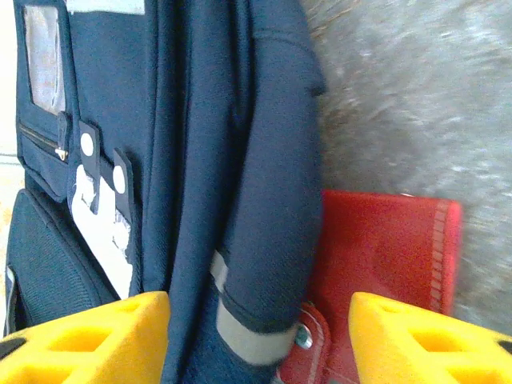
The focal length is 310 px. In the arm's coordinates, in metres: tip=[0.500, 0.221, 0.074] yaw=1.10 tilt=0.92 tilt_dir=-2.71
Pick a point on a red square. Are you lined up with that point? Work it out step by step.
Red square: at (384, 256)
Going straight down, the gripper lands at: (272, 303)
Error right in the image ≈ 0.021 m
Error up in the image ≈ 0.013 m
Image right, in the arm's axes = (cos(yaw), sin(yaw)) = (cos(1.10), sin(1.10)) = (0.454, 0.891)
Image up, in the arm's axes = (-sin(yaw), cos(yaw)) = (-0.891, 0.454)
Move = error right · image right + error up · image up = 0.021 · (0.454, 0.891) + 0.013 · (-0.891, 0.454) = (-0.002, 0.025) m
Goal = tip + move = (0.500, 0.221) + (-0.002, 0.025) = (0.498, 0.246) m
Distance to move = √((-0.002)² + 0.025²) = 0.025 m
Lined up (within 0.02 m)? 0.025 ≥ 0.02, so no
